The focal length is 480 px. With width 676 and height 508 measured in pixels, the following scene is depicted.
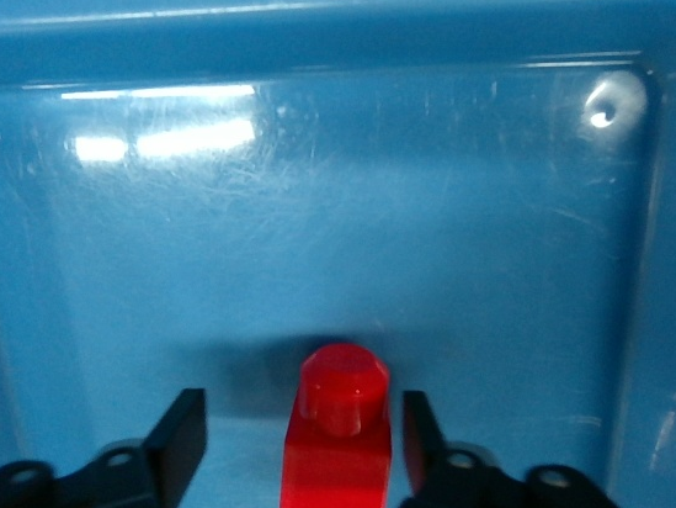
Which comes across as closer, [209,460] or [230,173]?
[230,173]

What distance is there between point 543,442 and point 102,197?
0.168 m

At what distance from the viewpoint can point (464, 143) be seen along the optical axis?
0.456 feet

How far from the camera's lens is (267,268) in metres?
0.153

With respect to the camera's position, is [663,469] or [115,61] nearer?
[115,61]

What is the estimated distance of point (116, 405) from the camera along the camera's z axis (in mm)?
171

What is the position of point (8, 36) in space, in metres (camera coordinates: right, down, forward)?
(-0.080, -0.053, 0.114)

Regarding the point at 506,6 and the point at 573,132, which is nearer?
the point at 506,6

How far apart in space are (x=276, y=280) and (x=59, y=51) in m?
0.087

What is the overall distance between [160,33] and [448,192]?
0.291 ft

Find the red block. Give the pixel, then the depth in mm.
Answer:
(335,443), 134 mm

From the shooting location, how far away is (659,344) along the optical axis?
143mm

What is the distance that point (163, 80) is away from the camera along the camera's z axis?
0.137 m

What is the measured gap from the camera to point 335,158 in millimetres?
142

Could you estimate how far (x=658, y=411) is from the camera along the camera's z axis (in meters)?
0.146

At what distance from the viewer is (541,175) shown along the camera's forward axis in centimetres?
14.0

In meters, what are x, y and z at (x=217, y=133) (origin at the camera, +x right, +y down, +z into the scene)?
(-0.036, -0.036, 0.142)

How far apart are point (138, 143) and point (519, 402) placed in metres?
0.149
